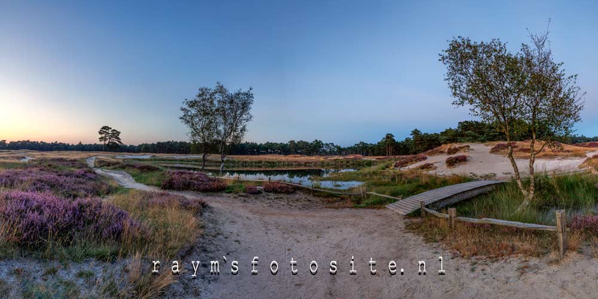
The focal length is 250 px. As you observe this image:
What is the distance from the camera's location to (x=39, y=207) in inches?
225

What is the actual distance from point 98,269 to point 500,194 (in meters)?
16.8

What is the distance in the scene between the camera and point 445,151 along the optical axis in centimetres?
4519

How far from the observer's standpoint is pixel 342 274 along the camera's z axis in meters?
7.16

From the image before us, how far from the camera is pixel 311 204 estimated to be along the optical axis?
1817 centimetres

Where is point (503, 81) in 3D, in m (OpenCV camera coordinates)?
(9.25, -3.07, 11.28)

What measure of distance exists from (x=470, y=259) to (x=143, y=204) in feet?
38.2

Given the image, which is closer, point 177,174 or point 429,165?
point 177,174

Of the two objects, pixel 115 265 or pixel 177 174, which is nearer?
pixel 115 265

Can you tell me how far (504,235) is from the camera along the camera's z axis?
7.84m

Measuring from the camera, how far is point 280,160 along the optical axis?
255ft

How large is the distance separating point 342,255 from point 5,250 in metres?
7.94

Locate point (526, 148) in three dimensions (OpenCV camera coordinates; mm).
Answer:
(32592, -214, 35781)

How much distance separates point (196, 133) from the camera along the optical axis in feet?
107

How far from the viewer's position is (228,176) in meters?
28.7

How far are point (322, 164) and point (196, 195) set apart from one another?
54902mm

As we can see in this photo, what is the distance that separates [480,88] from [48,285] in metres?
15.3

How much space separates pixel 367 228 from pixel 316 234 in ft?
8.26

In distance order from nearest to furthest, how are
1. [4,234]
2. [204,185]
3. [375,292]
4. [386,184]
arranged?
[4,234], [375,292], [204,185], [386,184]

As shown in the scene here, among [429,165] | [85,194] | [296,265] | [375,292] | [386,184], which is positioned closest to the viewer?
[375,292]

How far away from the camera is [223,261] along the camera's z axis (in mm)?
7316

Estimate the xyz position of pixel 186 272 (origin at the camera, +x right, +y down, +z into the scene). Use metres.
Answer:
(-2.68, 2.92, 5.94)

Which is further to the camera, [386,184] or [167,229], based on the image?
[386,184]
